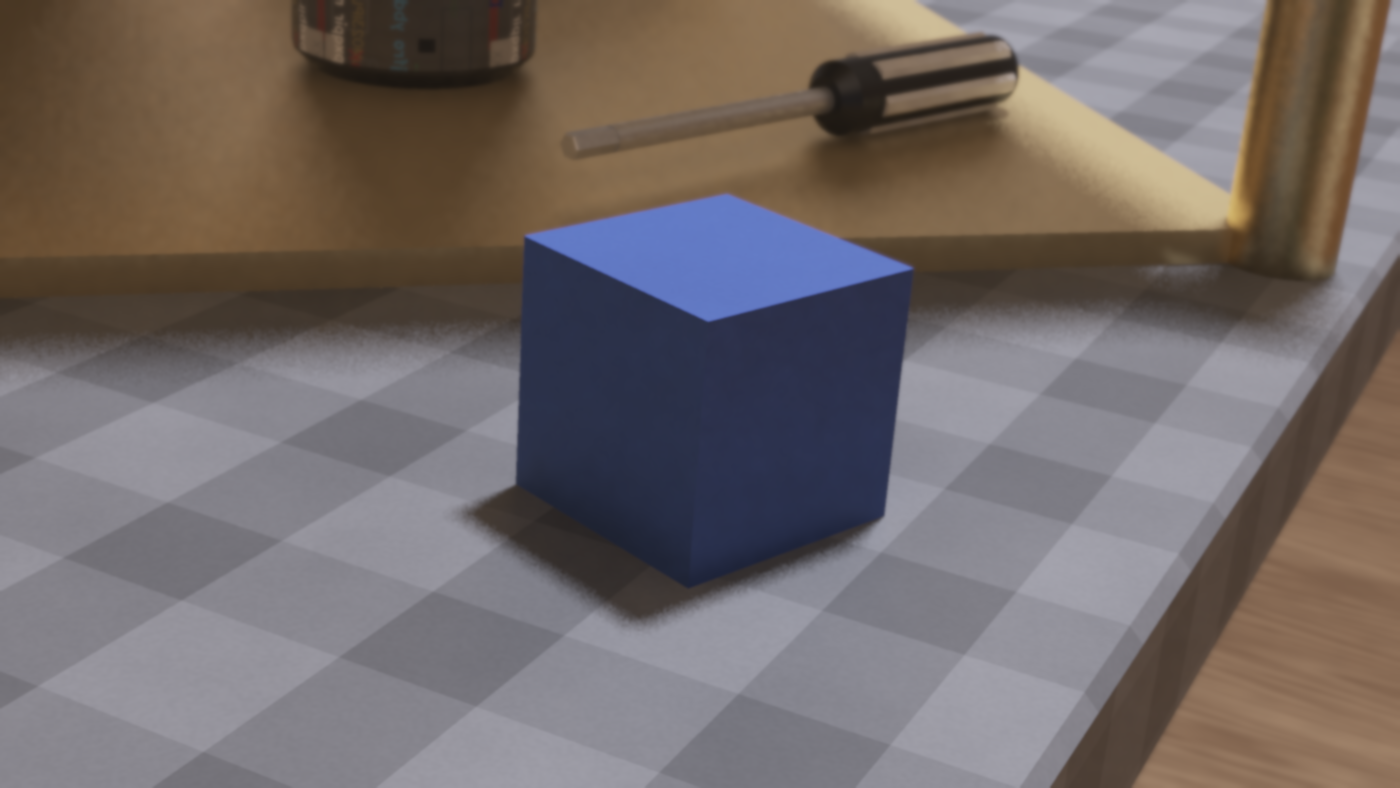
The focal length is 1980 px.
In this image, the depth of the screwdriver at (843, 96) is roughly 396 millimetres.
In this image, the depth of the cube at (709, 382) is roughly 229 millimetres.
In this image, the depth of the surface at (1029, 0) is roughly 584 millimetres.
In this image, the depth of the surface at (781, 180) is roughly 375 millimetres.
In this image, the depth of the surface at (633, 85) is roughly 433 millimetres.
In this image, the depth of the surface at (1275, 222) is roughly 359 millimetres.
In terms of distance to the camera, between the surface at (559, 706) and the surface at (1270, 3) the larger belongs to the surface at (1270, 3).
